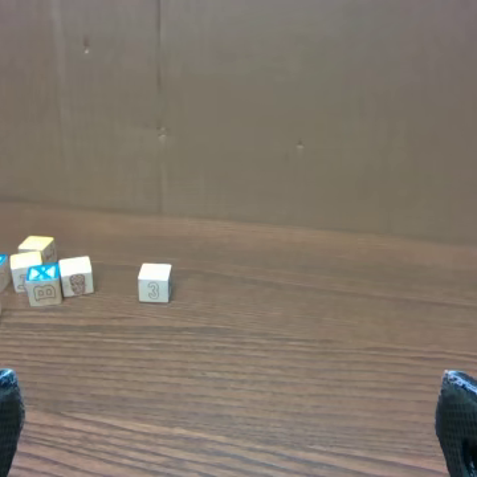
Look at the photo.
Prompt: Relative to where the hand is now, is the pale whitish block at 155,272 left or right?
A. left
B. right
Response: A

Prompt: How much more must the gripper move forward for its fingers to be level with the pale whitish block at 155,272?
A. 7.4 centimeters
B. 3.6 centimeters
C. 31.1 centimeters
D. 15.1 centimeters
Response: C

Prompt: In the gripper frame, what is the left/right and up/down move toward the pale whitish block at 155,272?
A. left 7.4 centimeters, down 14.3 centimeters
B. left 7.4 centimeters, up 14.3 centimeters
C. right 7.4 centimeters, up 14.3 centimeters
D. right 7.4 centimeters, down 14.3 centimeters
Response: A

